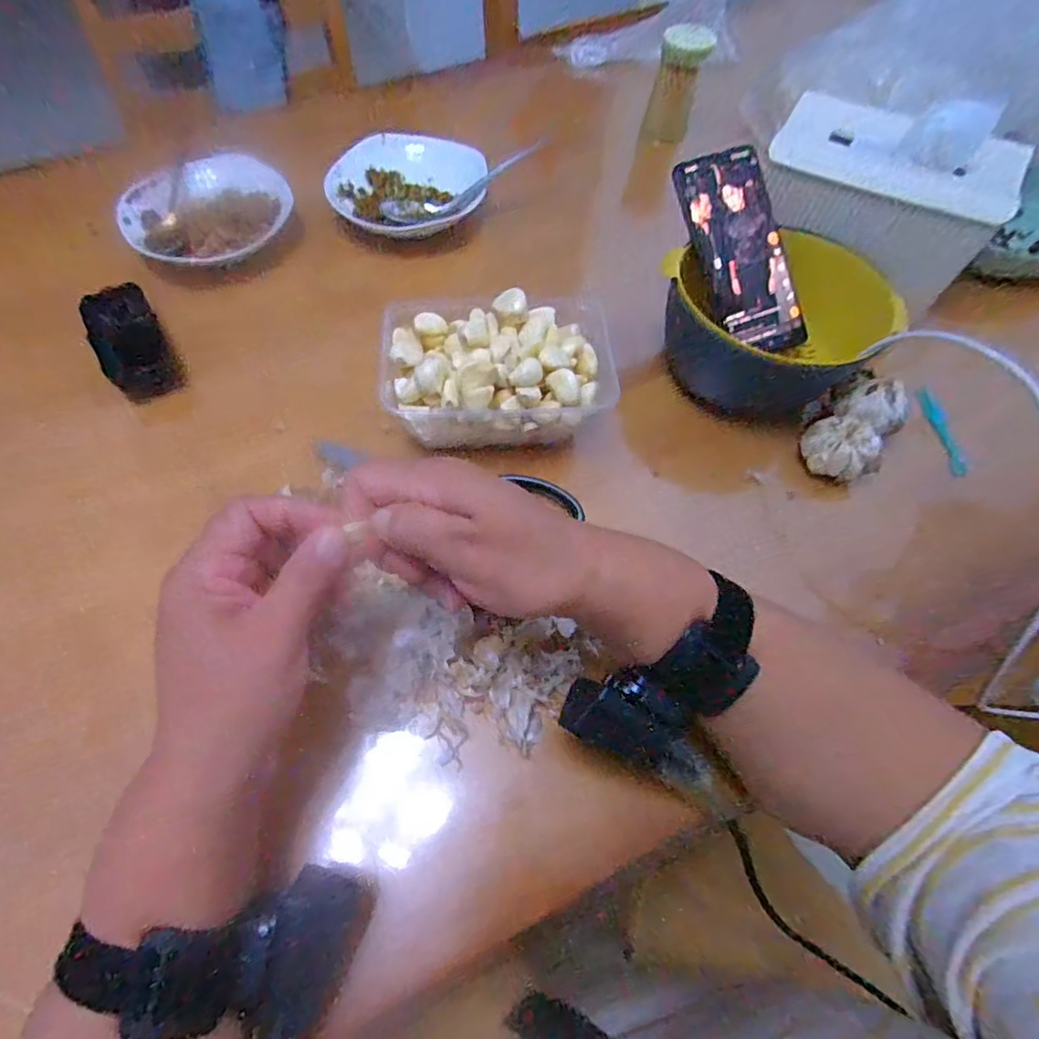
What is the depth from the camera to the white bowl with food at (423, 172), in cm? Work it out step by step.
Opposite edges: (324, 192), (486, 193)
Physical size across the line of sight ≈ 16.4 cm
Size in pixels = √((486 - 324)² + (193 - 192)²) = 162 px
Focal length ≈ 540 px
Distance from the camera = focal length · physical size / size in pixels = 540 · 16.4 / 162 = 54.7 cm
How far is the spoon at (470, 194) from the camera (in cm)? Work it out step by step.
Opposite edges: (379, 208), (542, 145)
Physical size across the line of sight ≈ 16.8 cm
Size in pixels = √((542 - 379)² + (208 - 145)²) = 175 px
Distance from the camera = focal length · physical size / size in pixels = 540 · 16.8 / 175 = 51.8 cm
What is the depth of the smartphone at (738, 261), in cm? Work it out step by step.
Opposite edges: (712, 152), (770, 351)
Physical size across the line of sight ≈ 15.9 cm
Size in pixels = √((770 - 712)² + (351 - 152)²) = 207 px
Distance from the camera = focal length · physical size / size in pixels = 540 · 15.9 / 207 = 41.5 cm
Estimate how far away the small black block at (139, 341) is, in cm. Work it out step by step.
Opposite edges: (103, 288), (157, 397)
Physical size across the line of sight ≈ 10.2 cm
Size in pixels = √((157 - 103)² + (397 - 288)²) = 122 px
Distance from the camera = focal length · physical size / size in pixels = 540 · 10.2 / 122 = 45.1 cm
